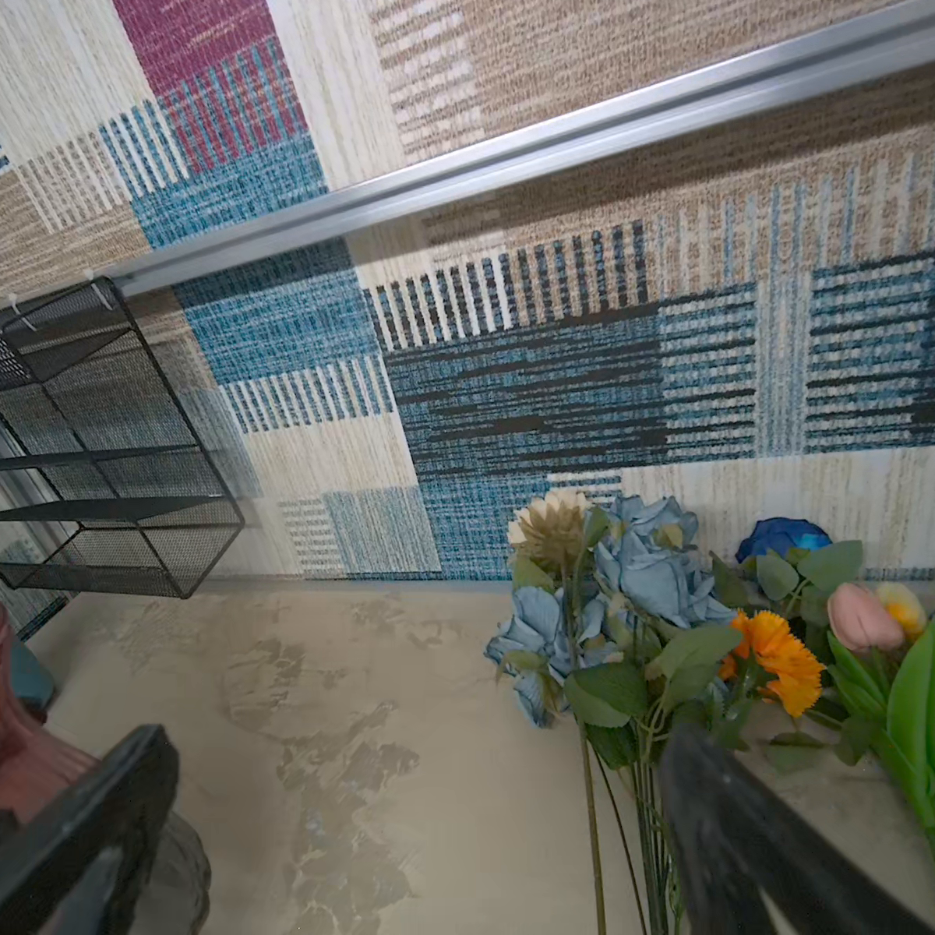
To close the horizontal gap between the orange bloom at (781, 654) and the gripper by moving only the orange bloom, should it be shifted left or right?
left
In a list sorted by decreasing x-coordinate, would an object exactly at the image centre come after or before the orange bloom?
after
